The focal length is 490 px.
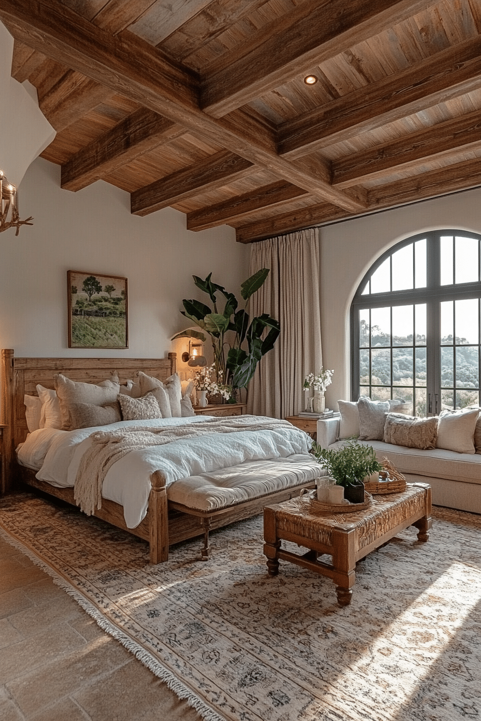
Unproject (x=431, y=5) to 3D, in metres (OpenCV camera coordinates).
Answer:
(0.94, -1.74, 2.38)

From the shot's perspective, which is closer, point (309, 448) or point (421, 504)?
point (421, 504)

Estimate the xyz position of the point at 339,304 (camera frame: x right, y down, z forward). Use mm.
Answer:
(1229, -696, 6035)

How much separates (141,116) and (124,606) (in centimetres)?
364

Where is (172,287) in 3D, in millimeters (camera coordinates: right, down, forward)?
(-875, -937, 6219)

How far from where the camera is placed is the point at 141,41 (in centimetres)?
296

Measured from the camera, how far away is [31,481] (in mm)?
4547

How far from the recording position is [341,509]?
2701mm

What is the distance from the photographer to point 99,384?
5.25 meters

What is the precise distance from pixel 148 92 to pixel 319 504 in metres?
2.73

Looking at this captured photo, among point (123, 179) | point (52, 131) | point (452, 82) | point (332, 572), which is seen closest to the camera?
point (332, 572)

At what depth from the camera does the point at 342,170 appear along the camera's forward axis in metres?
4.77

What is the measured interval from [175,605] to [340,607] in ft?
2.78

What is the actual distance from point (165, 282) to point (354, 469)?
13.2 feet

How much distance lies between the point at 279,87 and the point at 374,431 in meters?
3.21

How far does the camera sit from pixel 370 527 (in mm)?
2625

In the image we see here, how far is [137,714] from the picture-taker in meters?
1.75

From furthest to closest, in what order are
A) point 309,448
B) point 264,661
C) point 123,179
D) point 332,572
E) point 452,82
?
point 123,179 → point 309,448 → point 452,82 → point 332,572 → point 264,661

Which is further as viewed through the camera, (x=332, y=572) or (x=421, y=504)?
(x=421, y=504)

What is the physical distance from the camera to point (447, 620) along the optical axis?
2.37 m

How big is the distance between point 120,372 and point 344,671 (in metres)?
4.17

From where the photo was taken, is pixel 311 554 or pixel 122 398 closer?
pixel 311 554

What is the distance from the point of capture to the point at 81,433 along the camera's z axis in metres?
4.14
